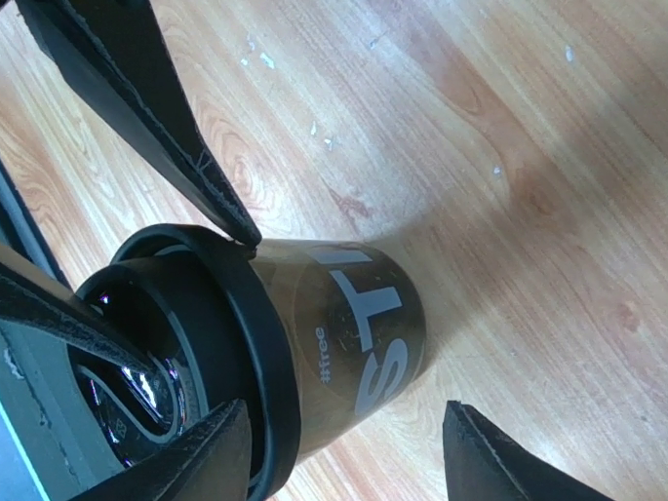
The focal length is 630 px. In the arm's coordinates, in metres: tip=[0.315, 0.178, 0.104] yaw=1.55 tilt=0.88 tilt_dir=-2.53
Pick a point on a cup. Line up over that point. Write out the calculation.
Cup: at (345, 347)
Where the gripper would land: (500, 347)
Offset right in the image ≈ -0.023 m
Offset up in the image ≈ 0.009 m
Image right, in the arm's axes = (cos(yaw), sin(yaw)) = (cos(1.55), sin(1.55)) = (0.021, 1.000)
Image up, in the arm's axes = (-sin(yaw), cos(yaw)) = (-1.000, 0.021)
Move = offset right × image right + offset up × image up = -0.023 × (0.021, 1.000) + 0.009 × (-1.000, 0.021) = (-0.009, -0.023) m
Goal = tip + move = (0.315, 0.178) + (-0.009, -0.023) = (0.306, 0.155) m
Length of the move = √((-0.009)² + (-0.023)²) = 0.025 m
Lined up before moving (within 0.02 m)? 0.025 ≥ 0.02, so no
